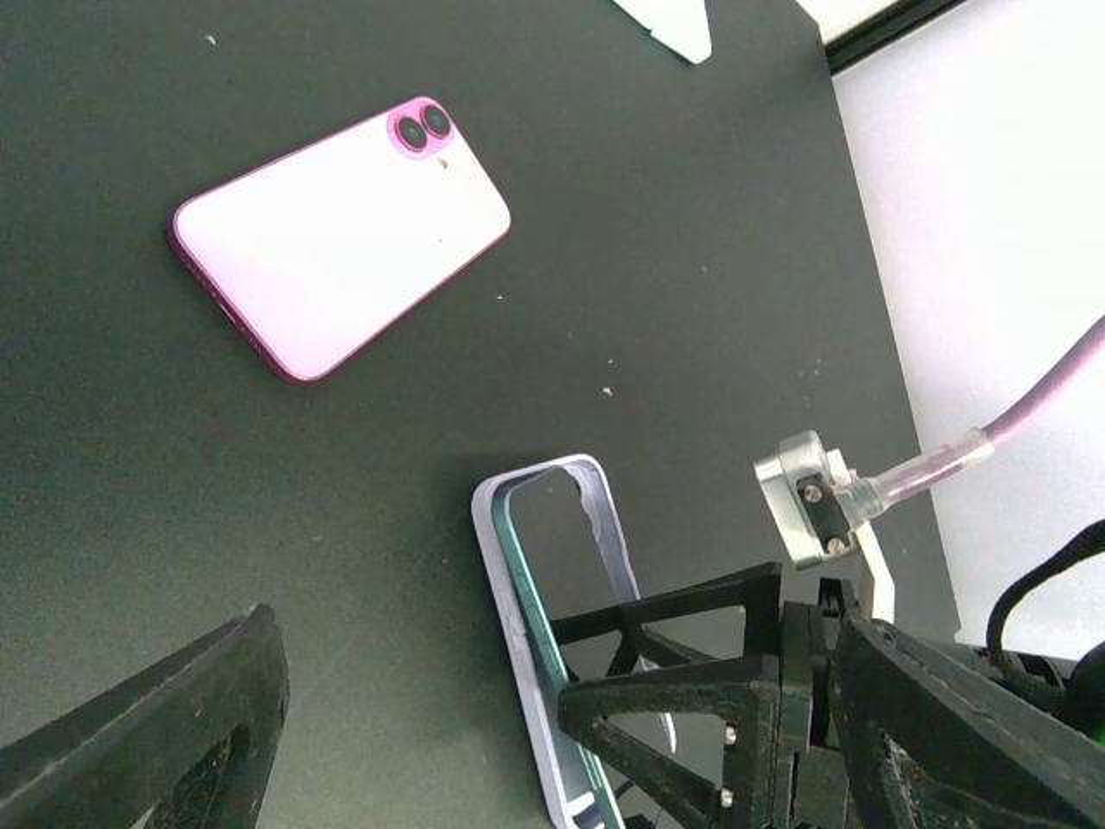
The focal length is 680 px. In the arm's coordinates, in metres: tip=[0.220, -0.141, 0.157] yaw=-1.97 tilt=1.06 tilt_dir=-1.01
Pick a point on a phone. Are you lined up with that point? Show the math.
Phone: at (320, 246)
Spot straight below the gripper: (190, 654)
Gap right in the picture ≈ 0.014 m
Gap up in the picture ≈ 0.141 m
Picture right, in the arm's axes = (cos(yaw), sin(yaw)) = (cos(-1.97), sin(-1.97)) = (-0.389, -0.921)
Picture up, in the arm's axes = (-sin(yaw), cos(yaw)) = (0.921, -0.389)
Move = gap right × picture right + gap up × picture up = 0.014 × (-0.389, -0.921) + 0.141 × (0.921, -0.389) = (0.124, -0.068) m
Target = tip + move = (0.220, -0.141) + (0.124, -0.068) = (0.344, -0.209) m
Length of the move = √(0.124² + (-0.068)²) = 0.141 m
Lined up (within 0.02 m)? 0.141 ≥ 0.02, so no
